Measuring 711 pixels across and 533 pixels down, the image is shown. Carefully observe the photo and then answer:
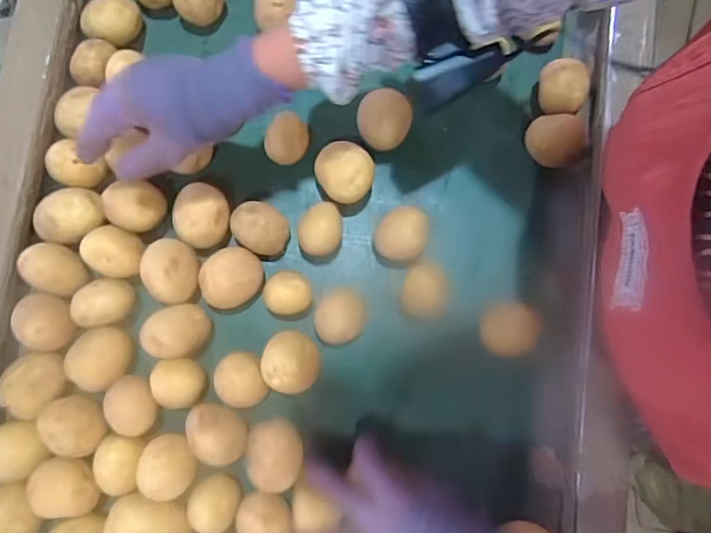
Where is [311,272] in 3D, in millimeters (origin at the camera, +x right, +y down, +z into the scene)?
(-44, 6, 522)

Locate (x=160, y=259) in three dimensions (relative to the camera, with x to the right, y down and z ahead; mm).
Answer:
(-171, -6, 455)

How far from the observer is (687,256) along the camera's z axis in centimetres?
25.7

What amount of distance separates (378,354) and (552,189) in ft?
0.780

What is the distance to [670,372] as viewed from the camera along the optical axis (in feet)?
0.890

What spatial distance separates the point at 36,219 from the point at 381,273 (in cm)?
32.2

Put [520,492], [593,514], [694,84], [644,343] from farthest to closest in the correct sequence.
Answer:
[520,492] > [593,514] > [644,343] > [694,84]

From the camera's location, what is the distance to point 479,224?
52.8 cm

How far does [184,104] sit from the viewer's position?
365 mm

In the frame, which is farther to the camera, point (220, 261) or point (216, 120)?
point (220, 261)

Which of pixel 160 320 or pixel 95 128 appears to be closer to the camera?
pixel 95 128

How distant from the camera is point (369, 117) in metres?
0.485

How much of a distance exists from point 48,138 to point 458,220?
0.400 meters

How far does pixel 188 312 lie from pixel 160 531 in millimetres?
183

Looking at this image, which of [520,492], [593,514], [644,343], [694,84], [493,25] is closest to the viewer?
[694,84]

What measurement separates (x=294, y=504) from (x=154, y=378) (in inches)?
6.43

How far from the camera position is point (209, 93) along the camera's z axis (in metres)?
0.365

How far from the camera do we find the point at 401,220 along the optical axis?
0.473 metres

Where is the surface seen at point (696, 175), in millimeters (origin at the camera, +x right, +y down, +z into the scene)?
(164, -44, 248)

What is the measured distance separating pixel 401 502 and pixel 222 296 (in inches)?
9.04

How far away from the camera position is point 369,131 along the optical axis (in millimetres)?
490

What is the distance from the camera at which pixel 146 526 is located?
1.404ft
